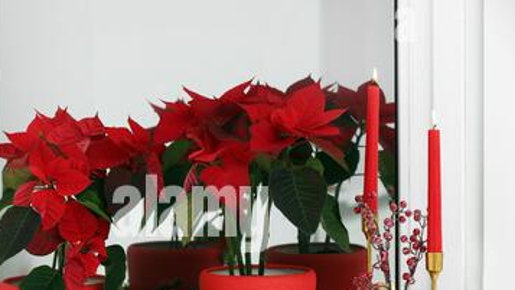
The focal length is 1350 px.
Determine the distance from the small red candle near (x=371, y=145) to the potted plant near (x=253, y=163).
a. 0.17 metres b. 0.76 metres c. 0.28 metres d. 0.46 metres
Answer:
a. 0.17 metres
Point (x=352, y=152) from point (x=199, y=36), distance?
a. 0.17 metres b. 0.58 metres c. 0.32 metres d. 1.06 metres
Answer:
c. 0.32 metres
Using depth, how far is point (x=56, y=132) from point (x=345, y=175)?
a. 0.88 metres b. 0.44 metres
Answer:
b. 0.44 metres
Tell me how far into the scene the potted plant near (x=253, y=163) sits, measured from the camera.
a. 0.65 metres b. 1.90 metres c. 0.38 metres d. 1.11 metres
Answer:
b. 1.90 metres
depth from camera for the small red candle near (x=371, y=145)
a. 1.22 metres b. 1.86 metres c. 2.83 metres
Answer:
b. 1.86 metres
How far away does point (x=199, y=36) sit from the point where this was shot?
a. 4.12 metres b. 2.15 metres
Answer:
b. 2.15 metres
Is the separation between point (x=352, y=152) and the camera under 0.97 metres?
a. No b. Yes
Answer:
a. No
